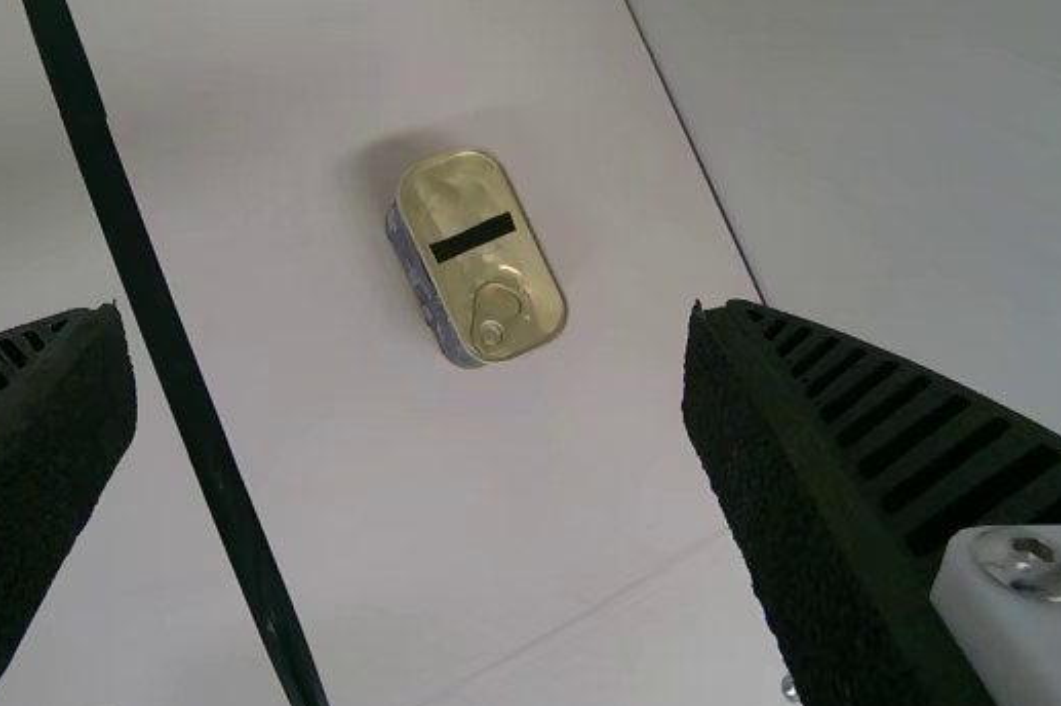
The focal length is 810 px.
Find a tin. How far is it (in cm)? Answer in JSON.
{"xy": [458, 228], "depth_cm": 37.7}
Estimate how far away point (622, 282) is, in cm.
44.7
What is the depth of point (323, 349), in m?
0.39
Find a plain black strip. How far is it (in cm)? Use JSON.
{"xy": [66, 68], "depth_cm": 38.9}
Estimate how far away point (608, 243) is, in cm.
44.9
